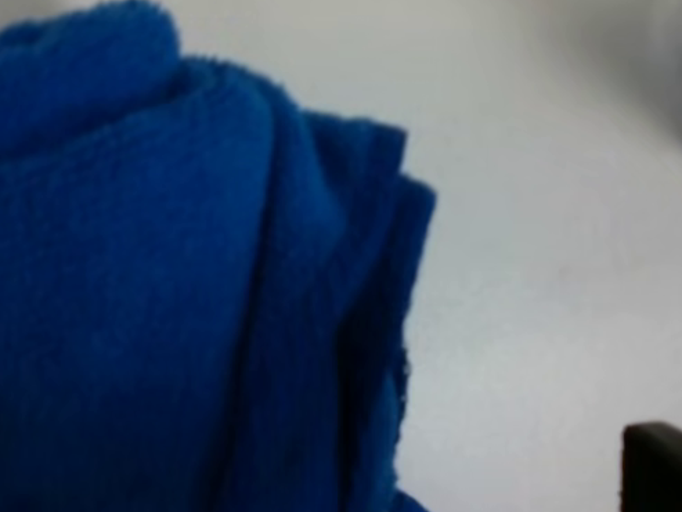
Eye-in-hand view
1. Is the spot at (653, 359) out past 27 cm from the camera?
Nope
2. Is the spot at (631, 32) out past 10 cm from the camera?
Yep
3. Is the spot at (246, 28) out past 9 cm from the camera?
Yep
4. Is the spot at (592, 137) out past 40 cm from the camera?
Nope
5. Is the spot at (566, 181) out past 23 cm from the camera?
Nope
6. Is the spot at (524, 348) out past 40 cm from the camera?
Nope
